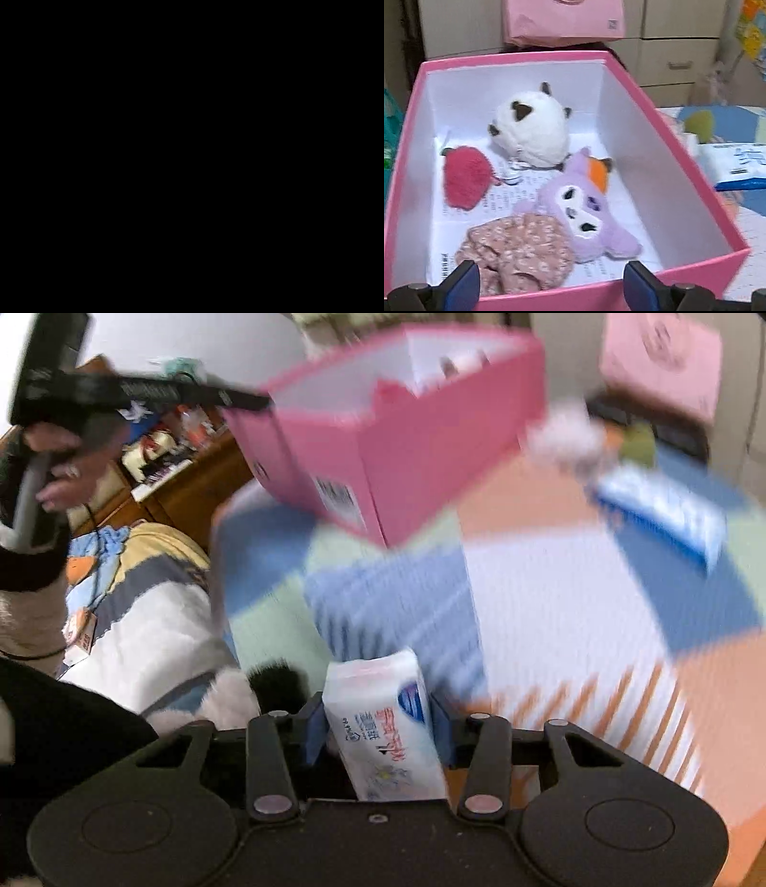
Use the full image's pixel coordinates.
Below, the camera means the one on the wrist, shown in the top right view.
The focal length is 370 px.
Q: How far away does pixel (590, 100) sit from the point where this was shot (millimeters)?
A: approx. 431 mm
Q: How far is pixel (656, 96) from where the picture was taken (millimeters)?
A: approx. 1374 mm
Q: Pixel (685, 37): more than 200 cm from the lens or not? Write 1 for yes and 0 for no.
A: 0
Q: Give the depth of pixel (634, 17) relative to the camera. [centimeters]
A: approx. 114.6 cm
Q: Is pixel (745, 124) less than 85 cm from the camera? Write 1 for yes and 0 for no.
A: 1
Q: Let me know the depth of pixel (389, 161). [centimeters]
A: approx. 90.0 cm
